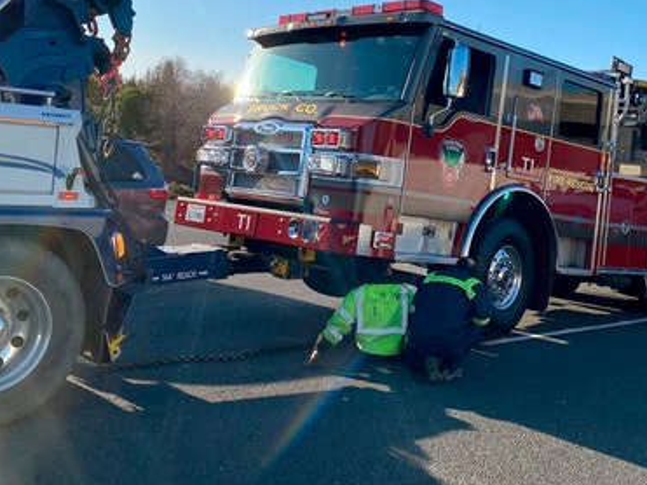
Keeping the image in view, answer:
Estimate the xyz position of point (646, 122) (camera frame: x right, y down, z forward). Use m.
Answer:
(4.39, -1.63, 11.08)

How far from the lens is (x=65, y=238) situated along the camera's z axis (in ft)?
15.9

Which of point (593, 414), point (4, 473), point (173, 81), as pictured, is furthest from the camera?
point (173, 81)

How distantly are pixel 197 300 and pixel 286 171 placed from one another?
2.53 meters

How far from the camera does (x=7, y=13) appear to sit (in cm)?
552

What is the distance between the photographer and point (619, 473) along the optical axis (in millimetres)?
4555

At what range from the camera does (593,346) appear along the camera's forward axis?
809 centimetres

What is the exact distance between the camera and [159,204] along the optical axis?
18.2ft

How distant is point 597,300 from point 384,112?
6.19m

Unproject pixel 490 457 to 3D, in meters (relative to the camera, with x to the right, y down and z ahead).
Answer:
(0.95, 1.22, 4.65)

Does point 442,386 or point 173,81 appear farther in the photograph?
point 173,81

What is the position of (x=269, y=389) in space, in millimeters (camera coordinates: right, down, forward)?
(-365, 1003, 5670)

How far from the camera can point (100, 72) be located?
6209 mm

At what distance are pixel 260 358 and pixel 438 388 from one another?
144cm

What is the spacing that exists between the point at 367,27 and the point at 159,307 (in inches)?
135

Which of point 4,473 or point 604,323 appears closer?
point 4,473

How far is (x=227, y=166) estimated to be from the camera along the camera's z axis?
751 cm

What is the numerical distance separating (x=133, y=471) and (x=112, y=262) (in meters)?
1.31

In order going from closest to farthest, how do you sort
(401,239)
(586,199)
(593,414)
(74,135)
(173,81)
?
(74,135) < (593,414) < (401,239) < (586,199) < (173,81)

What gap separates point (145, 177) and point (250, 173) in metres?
1.78

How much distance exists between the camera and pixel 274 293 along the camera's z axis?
9.74 metres

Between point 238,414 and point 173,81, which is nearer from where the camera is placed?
point 238,414

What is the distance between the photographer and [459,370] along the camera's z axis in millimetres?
6410
